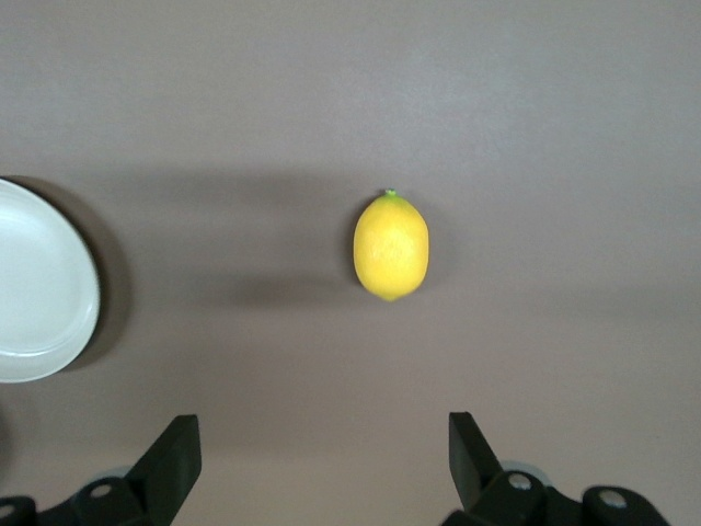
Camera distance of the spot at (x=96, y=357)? Around 42.8 centimeters.
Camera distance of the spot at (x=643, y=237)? Around 38.4 centimeters.
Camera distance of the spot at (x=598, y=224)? Around 38.2 centimeters.
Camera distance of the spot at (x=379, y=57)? Around 35.1 centimeters.
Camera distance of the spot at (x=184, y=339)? Around 42.1 centimeters.
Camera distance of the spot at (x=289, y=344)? Around 42.0 centimeters.
